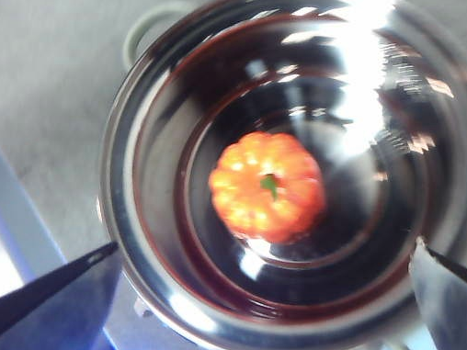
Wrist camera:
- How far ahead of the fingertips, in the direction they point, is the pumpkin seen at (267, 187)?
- 13.8 centimetres
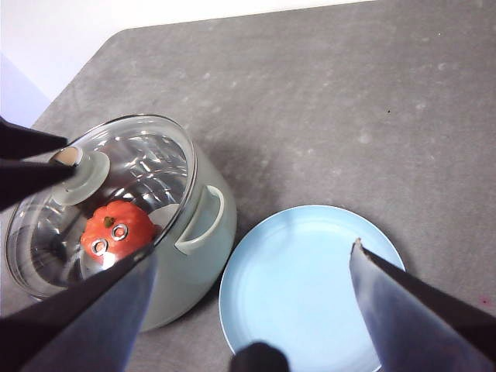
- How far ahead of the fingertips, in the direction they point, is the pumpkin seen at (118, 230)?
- 21.6 centimetres
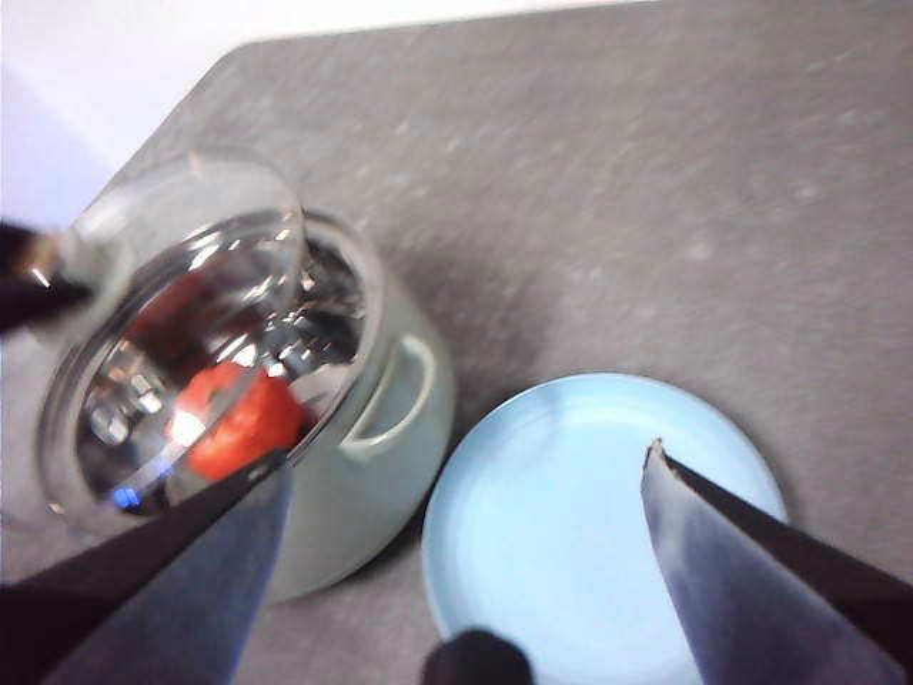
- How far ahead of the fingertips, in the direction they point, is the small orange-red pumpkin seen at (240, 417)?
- 23.0 centimetres
